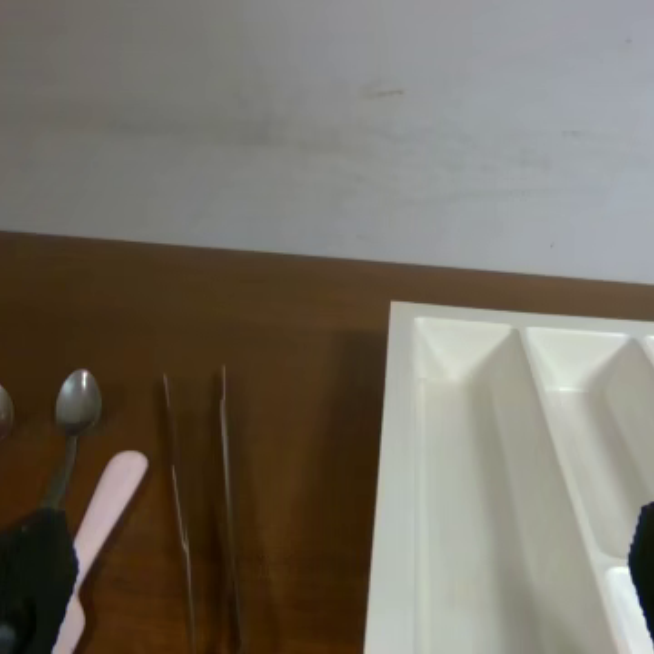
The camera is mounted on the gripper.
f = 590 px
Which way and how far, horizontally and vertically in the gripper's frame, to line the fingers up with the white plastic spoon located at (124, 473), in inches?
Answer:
Left: 5.2 in and down: 5.8 in
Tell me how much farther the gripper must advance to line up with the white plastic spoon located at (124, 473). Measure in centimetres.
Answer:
19.2 cm
